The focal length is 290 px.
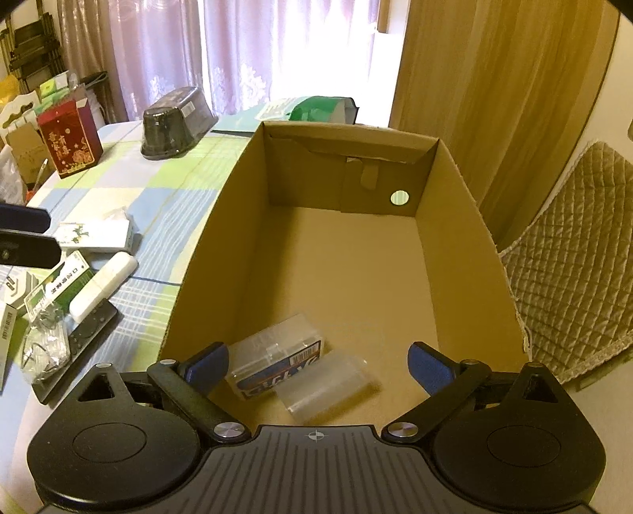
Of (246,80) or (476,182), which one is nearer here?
(476,182)

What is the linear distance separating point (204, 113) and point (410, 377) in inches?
23.90

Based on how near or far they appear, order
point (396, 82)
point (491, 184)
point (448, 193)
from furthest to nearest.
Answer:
point (491, 184) > point (396, 82) > point (448, 193)

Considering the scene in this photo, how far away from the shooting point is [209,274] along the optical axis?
20.5cm

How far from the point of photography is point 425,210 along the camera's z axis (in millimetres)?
355

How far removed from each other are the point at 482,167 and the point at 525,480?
74.9 centimetres

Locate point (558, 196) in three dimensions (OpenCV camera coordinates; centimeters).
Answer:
(56.7, -17.9, 49.9)

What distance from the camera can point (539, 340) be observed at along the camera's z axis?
51.5 cm

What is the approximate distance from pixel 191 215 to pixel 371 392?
1.070ft

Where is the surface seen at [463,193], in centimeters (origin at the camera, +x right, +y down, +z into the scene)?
(13.7, -7.5, 24.3)

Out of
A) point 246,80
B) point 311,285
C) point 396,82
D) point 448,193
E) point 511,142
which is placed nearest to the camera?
point 448,193

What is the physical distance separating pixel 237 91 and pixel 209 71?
0.19m

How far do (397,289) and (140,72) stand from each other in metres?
1.73

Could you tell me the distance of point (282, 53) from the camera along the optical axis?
1.11m

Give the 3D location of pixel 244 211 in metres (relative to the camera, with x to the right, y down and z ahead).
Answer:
(-0.070, -0.062, 0.283)

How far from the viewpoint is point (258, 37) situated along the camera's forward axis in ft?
3.44

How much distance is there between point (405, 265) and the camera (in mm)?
346

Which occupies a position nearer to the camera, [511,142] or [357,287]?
[357,287]

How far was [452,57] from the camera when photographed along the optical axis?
0.42 meters

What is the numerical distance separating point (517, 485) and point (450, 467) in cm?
1.5

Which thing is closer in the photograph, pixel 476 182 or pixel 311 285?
pixel 311 285

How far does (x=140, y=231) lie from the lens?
36.7 centimetres

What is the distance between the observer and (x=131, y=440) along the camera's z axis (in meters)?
0.04
